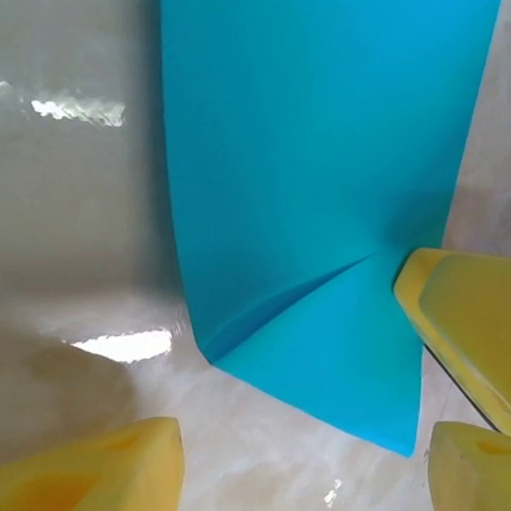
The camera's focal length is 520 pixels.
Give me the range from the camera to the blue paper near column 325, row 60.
I'd say 9.8 cm.

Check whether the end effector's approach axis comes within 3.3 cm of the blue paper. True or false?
False

